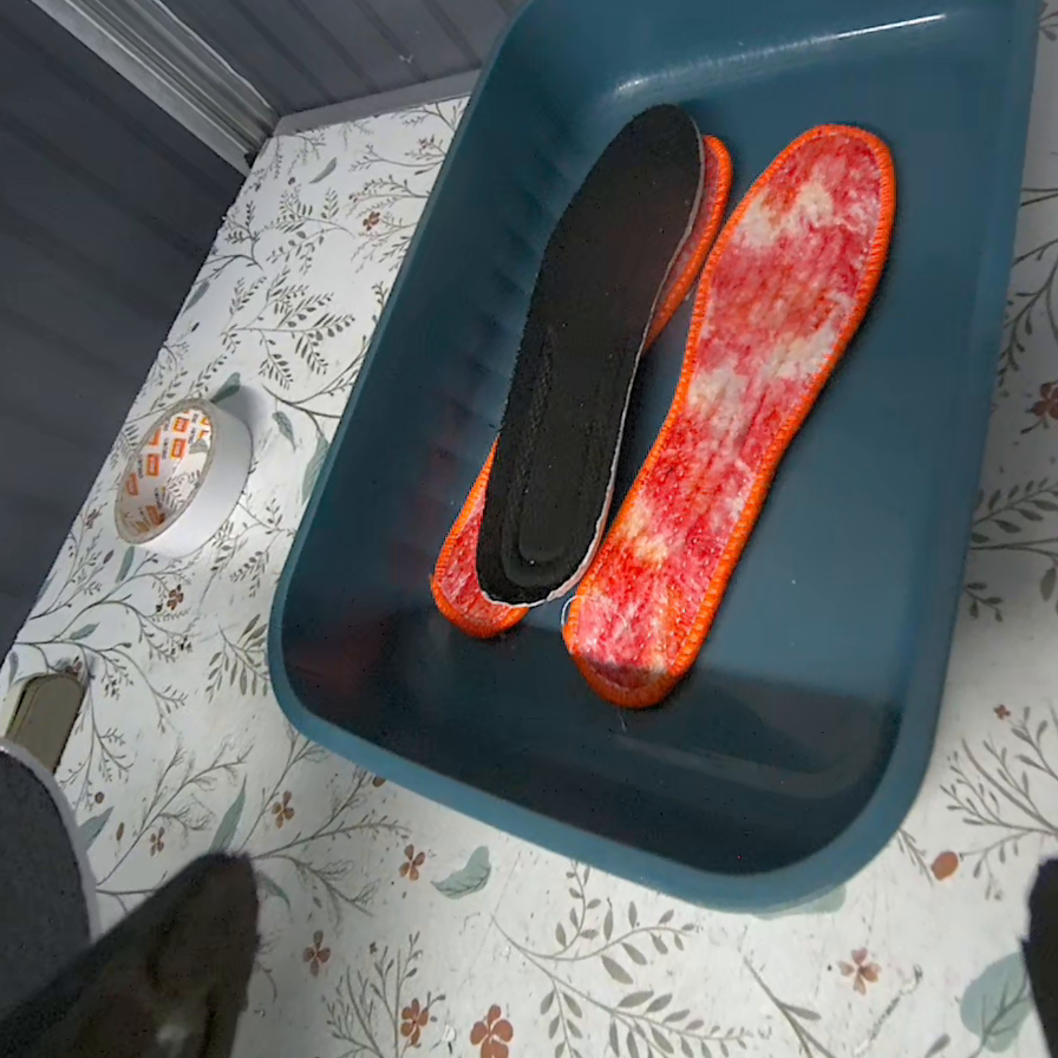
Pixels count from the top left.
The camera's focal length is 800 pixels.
> The black insole at (x=622, y=228), length end to end?
[A] 23.1cm
[B] 47.6cm
A
